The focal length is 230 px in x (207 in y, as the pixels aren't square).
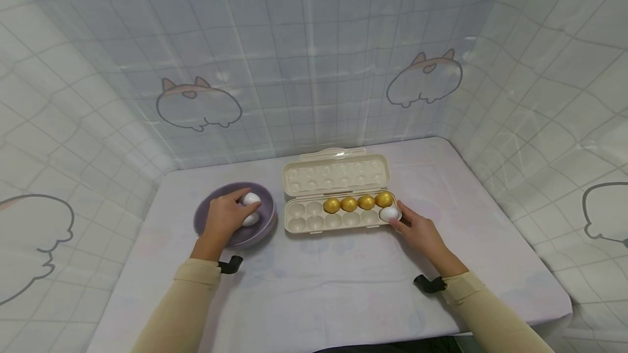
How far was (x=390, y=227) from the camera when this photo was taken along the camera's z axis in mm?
586

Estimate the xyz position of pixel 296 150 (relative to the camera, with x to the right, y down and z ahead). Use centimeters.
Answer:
(-9.2, -10.0, 79.6)

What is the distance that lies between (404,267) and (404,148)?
44.1 centimetres

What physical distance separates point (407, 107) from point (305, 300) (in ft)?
2.10

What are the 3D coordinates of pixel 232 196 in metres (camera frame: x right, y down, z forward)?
(-0.201, 0.049, 0.509)

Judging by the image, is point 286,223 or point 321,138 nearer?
point 286,223

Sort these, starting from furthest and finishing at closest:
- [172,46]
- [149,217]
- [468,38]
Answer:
1. [149,217]
2. [468,38]
3. [172,46]

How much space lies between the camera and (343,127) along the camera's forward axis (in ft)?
2.37

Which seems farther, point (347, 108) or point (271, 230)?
point (347, 108)

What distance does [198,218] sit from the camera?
55.7cm

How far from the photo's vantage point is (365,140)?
0.79m

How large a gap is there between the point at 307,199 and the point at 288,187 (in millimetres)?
70

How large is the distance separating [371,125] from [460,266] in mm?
488

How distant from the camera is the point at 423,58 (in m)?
0.56

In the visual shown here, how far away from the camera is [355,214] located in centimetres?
60.8

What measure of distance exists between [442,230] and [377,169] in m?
0.24

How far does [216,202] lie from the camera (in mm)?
486

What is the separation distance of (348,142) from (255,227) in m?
0.43

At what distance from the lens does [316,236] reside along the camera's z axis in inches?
23.38

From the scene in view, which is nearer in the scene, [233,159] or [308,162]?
[308,162]

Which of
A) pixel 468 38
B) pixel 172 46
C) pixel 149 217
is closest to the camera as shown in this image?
pixel 172 46

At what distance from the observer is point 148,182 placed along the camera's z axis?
74.4 centimetres

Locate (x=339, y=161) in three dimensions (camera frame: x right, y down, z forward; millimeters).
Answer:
(50, -50, 663)
